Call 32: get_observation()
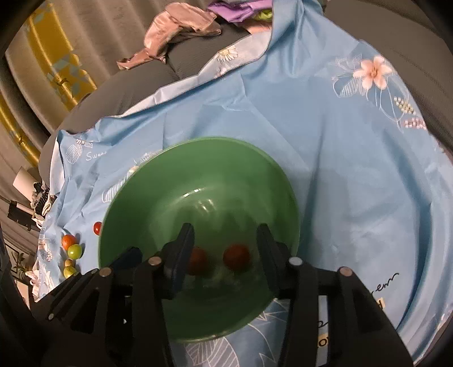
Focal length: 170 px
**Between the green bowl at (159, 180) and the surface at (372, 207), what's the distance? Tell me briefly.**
roughly 0.278 m

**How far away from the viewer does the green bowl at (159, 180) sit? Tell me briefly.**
Looks like 0.217 m.

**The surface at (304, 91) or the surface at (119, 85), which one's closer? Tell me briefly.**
Looks like the surface at (304, 91).

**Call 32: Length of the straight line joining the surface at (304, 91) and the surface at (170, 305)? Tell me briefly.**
That's roughly 0.466 m.

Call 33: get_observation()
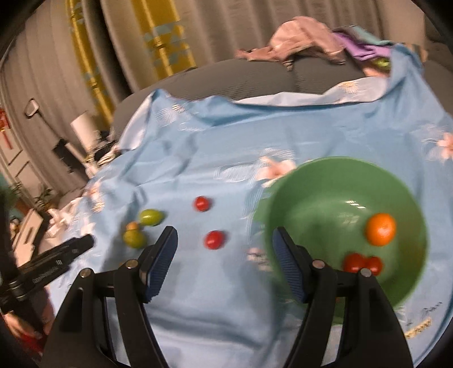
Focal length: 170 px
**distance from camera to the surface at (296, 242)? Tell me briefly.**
I'd estimate 0.209 m.

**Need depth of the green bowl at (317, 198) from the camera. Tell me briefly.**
The camera is 0.230 m from the green bowl at (317, 198).

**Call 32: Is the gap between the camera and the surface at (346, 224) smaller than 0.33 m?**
Yes.

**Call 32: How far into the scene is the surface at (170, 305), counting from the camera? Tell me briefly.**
That's 0.144 m.

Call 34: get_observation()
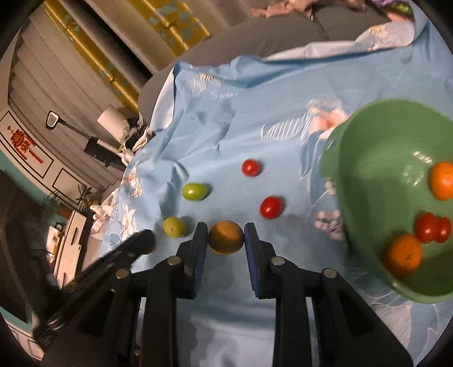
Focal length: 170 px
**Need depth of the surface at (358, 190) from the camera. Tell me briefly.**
0.156 m, roughly.

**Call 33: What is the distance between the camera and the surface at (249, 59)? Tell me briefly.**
Approximately 0.471 m.

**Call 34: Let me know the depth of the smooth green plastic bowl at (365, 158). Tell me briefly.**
The depth is 0.159 m.

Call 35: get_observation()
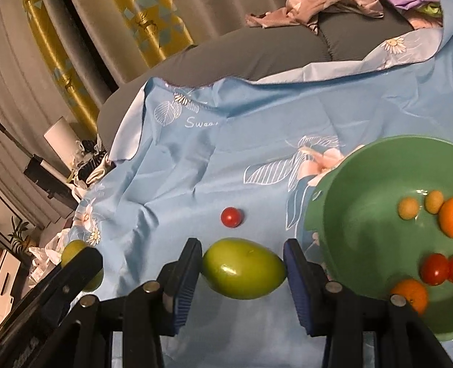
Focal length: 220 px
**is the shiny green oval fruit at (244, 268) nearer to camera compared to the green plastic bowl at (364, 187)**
Yes.

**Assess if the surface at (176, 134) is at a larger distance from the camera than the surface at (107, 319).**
Yes.

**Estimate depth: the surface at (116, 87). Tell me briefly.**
1.023 m.

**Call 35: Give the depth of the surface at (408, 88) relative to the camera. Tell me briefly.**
Depth: 0.299 m.

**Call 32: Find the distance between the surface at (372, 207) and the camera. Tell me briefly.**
Approximately 0.160 m.

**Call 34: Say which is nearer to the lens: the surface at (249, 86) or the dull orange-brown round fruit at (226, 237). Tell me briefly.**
The dull orange-brown round fruit at (226, 237) is closer.

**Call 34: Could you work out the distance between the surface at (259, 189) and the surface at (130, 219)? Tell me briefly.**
Just about 0.311 m.

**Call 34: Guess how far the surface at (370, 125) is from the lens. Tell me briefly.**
The depth is 0.134 m.

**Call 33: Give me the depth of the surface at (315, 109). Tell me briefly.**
Roughly 0.444 m.

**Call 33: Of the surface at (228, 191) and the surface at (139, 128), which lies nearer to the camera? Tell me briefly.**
Should be the surface at (228, 191).

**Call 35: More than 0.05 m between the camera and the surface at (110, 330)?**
Yes.

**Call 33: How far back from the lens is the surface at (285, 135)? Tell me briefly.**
Somewhere near 0.390 m.

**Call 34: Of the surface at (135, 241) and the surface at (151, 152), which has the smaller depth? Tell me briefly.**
The closer one is the surface at (135, 241).

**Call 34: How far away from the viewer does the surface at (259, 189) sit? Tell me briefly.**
Roughly 0.243 m from the viewpoint.

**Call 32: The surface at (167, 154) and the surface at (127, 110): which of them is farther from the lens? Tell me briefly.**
the surface at (127, 110)

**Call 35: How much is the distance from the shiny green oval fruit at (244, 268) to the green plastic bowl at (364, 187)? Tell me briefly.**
The distance is about 0.182 m.

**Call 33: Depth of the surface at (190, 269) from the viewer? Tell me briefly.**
Looks like 0.225 m.

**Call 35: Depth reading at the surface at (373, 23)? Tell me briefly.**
0.360 m or so.

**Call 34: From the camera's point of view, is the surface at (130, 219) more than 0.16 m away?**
Yes.

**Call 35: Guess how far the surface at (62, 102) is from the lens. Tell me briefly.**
1.006 m or so.

